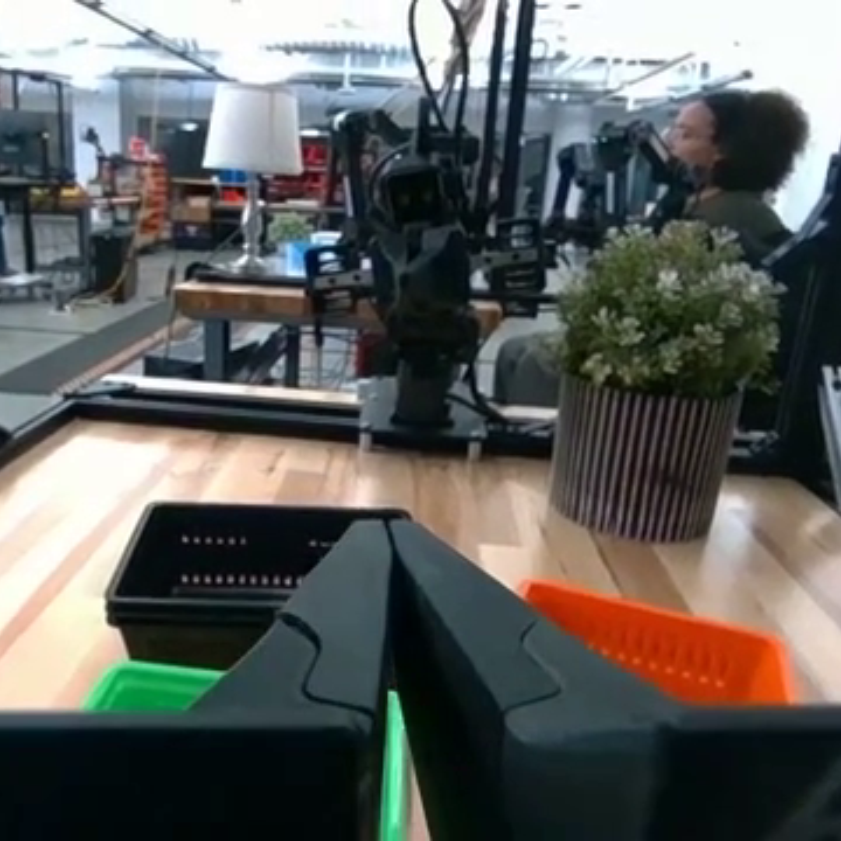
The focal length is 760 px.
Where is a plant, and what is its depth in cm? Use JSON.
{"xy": [666, 304], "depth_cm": 53.5}
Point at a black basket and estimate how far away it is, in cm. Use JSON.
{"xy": [216, 564], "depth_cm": 45.0}
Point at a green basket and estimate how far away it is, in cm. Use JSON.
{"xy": [143, 687], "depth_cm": 30.8}
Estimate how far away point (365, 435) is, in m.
0.757
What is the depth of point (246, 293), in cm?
179.6
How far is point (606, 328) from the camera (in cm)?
55.3
